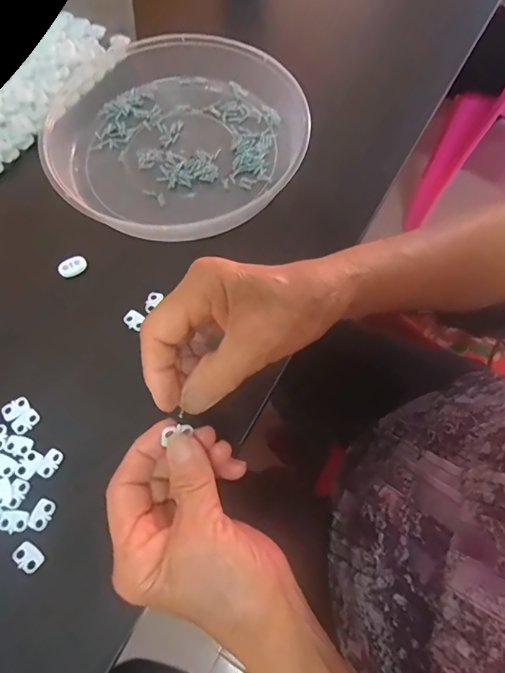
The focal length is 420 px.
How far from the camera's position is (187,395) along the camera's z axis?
0.752 ft

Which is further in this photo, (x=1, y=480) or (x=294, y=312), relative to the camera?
(x=1, y=480)

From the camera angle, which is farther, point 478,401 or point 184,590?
point 478,401

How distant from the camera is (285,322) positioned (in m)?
0.211

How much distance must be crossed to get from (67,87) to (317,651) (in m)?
0.518

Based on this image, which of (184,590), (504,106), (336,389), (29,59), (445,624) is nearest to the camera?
(184,590)

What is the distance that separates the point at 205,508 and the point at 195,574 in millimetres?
29

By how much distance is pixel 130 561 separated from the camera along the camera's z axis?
0.652 feet

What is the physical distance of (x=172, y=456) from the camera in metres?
0.228

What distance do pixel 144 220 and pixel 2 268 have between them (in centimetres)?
16.3

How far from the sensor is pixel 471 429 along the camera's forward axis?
0.334 metres

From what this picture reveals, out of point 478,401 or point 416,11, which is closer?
point 478,401

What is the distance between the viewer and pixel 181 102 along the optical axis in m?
0.435

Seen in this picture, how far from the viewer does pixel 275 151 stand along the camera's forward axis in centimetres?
40.1

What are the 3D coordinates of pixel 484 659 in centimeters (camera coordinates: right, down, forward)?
(11.6, 16.2, 20.9)

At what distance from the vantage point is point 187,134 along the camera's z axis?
416 mm

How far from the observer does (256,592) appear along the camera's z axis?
0.651 feet

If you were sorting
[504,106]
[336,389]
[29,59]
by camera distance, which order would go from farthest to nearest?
[504,106]
[336,389]
[29,59]

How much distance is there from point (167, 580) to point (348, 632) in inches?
9.38

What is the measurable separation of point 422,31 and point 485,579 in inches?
31.67

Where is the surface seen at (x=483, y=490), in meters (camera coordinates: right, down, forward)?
(0.142, 0.094, 0.256)

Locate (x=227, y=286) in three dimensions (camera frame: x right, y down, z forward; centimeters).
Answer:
(-1.3, -2.5, 21.1)

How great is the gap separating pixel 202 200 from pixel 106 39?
25.6cm
